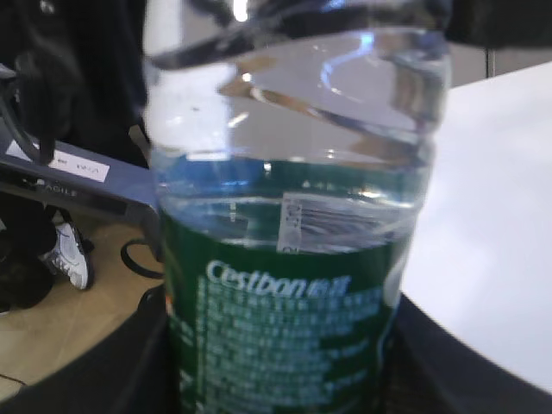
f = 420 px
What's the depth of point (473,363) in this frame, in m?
0.07 meters.
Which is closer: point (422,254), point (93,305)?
Point (422,254).
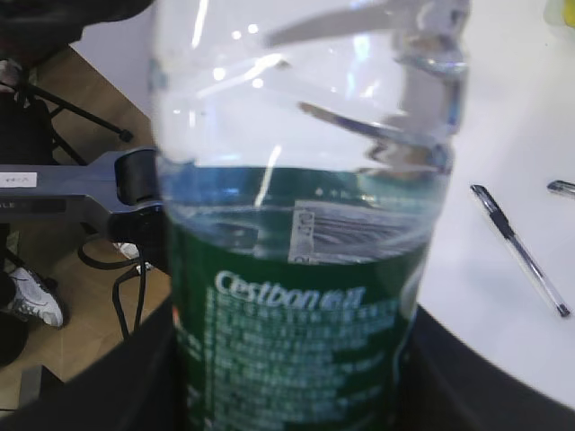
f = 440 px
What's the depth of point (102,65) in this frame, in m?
1.27 meters.
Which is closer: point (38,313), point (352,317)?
Point (352,317).
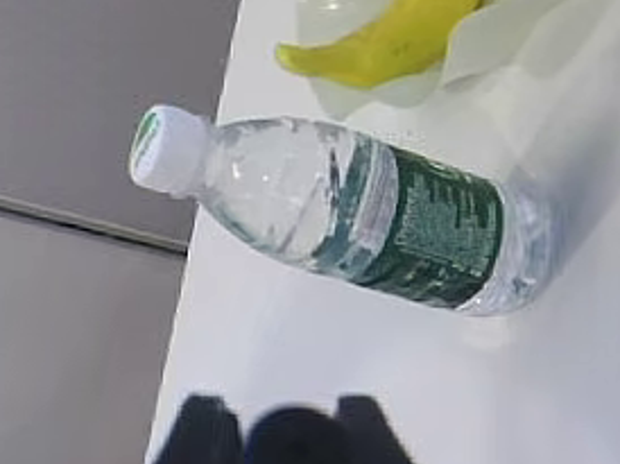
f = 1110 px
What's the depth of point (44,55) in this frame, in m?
1.29 meters.
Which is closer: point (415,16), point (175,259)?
Point (415,16).
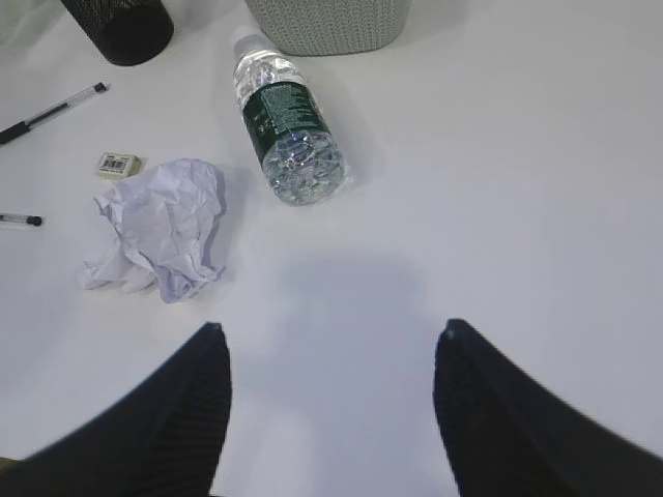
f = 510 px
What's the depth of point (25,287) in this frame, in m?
0.42 meters.
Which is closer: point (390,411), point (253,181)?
Point (390,411).
